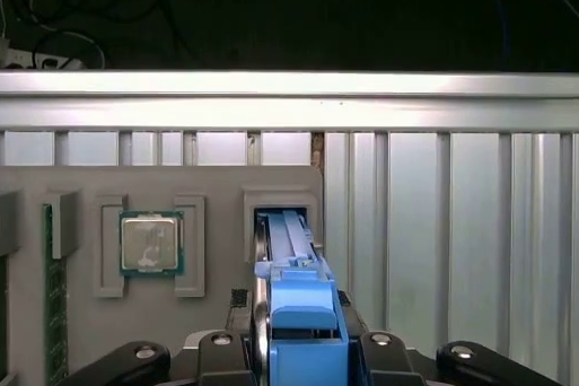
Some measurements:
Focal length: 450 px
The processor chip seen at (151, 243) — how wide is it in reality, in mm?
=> 36 millimetres.
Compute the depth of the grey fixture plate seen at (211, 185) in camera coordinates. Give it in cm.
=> 26.9 centimetres.
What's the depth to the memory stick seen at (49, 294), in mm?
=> 248 millimetres.
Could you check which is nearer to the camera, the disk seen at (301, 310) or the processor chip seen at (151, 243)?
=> The disk.
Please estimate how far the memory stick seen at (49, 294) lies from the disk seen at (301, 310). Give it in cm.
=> 18.9 centimetres.
